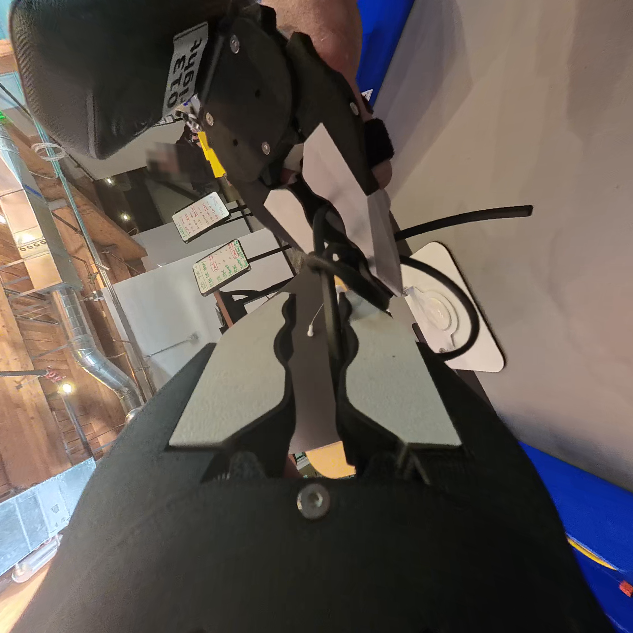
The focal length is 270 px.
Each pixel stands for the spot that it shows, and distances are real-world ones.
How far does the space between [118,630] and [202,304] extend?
4936 mm

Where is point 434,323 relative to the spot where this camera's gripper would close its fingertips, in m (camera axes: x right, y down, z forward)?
(0.218, 0.024, 0.349)

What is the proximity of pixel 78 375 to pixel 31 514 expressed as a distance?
255.3 cm

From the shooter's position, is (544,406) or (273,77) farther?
(544,406)

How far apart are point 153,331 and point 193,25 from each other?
5056mm

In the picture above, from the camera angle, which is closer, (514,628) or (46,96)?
(514,628)

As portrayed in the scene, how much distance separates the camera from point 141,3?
91 millimetres

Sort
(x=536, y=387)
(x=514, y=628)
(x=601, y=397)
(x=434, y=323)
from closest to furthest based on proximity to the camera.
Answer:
(x=514, y=628) → (x=601, y=397) → (x=536, y=387) → (x=434, y=323)

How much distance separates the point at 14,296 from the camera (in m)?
2.784

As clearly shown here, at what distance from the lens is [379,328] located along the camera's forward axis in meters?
0.100

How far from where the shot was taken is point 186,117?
2356mm

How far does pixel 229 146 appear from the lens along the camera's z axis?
157 mm

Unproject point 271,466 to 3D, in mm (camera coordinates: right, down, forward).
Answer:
(-21, 72, 127)

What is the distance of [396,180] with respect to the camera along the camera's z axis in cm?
44.0

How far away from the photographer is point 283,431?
7.2cm

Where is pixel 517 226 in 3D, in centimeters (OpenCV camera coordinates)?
(22.4, -10.1, 29.7)

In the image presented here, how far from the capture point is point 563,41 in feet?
0.679

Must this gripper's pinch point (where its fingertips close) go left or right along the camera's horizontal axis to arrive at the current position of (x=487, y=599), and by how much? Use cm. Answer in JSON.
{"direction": "right", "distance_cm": 2.4}

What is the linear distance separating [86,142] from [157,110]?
0.040m

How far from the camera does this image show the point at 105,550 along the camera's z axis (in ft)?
0.146

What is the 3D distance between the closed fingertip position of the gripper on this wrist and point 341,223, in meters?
0.051

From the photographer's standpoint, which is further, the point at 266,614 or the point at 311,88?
the point at 311,88

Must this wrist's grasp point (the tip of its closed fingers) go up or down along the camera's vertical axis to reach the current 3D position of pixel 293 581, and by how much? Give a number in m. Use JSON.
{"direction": "down", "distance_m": 0.050}

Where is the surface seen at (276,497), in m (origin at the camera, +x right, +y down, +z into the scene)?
(-0.007, 0.034, 0.049)

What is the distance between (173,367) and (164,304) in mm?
1078

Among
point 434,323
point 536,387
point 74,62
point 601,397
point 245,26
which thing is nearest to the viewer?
point 74,62

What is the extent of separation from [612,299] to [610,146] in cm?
13.2
